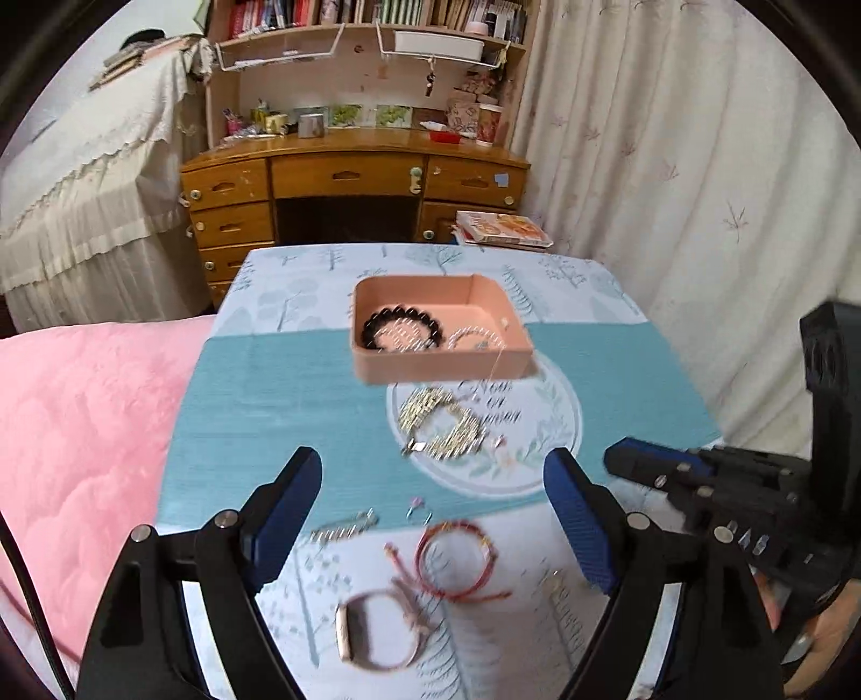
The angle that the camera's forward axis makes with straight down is 45°.
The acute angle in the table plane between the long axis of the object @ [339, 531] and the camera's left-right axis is 29°.
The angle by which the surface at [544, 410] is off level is 0°.
